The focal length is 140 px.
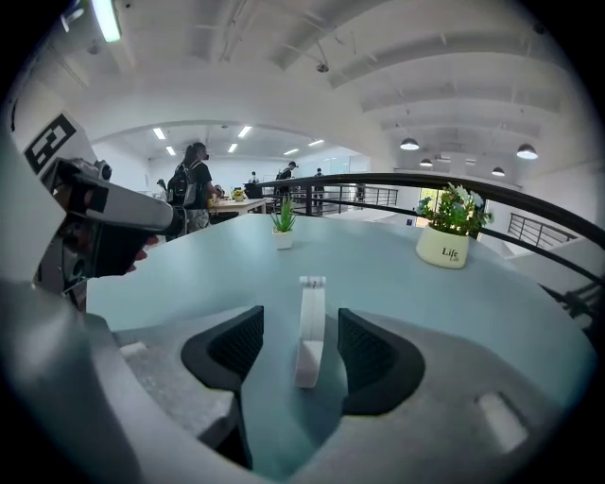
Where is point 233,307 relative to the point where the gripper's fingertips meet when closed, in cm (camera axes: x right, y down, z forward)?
(-8.5, 4.3, 7.3)

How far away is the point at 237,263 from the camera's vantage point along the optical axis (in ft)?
0.97

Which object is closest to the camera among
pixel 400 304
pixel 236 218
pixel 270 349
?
pixel 270 349

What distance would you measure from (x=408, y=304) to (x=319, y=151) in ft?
19.40

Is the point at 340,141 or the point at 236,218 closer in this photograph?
the point at 236,218

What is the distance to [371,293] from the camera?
0.20 m

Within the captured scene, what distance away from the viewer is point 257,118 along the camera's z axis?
209.2 cm

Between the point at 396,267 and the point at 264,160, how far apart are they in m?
5.71

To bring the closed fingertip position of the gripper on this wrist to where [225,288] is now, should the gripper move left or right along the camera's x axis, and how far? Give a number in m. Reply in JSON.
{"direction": "left", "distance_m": 0.115}

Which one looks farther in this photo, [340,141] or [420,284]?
[340,141]

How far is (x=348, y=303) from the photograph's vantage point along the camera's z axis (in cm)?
18.4

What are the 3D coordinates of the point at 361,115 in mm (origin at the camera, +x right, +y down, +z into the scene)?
(1855, -3641, 3286)

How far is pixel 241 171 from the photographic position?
4.75 metres

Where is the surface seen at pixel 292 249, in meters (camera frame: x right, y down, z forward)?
(-0.016, 0.026, 0.356)

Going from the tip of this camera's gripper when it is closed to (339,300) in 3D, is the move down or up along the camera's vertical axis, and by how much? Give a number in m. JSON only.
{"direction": "down", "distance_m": 0.035}

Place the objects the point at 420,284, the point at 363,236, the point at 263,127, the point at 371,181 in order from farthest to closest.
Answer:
the point at 263,127 > the point at 371,181 > the point at 363,236 > the point at 420,284

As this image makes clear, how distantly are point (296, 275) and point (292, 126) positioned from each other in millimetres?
3240

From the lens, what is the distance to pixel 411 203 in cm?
497.6

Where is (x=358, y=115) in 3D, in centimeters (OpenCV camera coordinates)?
(173.8, -357.4, 324.4)

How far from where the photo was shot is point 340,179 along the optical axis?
108.7cm

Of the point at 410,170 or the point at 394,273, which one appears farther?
the point at 410,170

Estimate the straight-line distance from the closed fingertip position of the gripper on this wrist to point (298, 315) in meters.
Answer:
0.08

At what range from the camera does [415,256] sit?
29.0 centimetres

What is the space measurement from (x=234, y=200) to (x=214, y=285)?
207.7cm

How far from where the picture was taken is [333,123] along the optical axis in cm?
294.3

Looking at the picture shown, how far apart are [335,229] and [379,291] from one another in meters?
0.31

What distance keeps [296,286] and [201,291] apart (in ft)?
0.52
